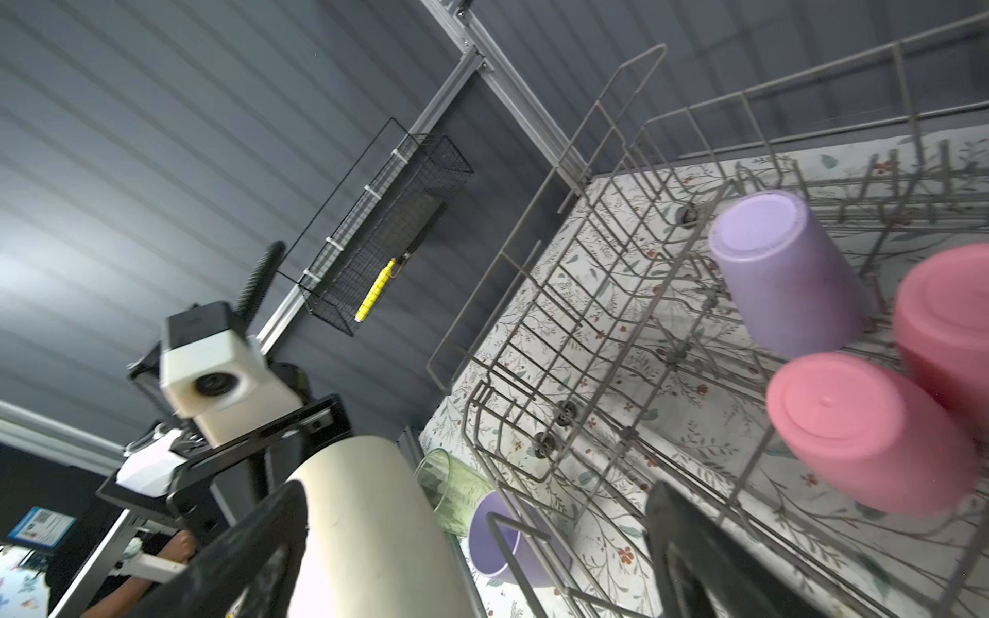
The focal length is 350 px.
Q1. In a depth visualization where nearer surfaces are drawn brighter, which would appear brighter, the green cup near (455,487) or the lilac cup near (795,286)?
A1. The lilac cup.

Q2. Which direction, right or left, do you sweep the lilac cup near (795,286) to get it farther from the gripper, as the camera sees it?
A2. Right.

Q3. Counting pixel columns from the left edge, does the lilac cup near (795,286) sit in a lower-numbered column than the green cup near (455,487)?
A3. No.

Q4. Comparing closeness to the camera, which of these claims is a mistake: the green cup near (455,487) is nearer or the lilac cup near (795,286) is nearer?
A4. The green cup is nearer.

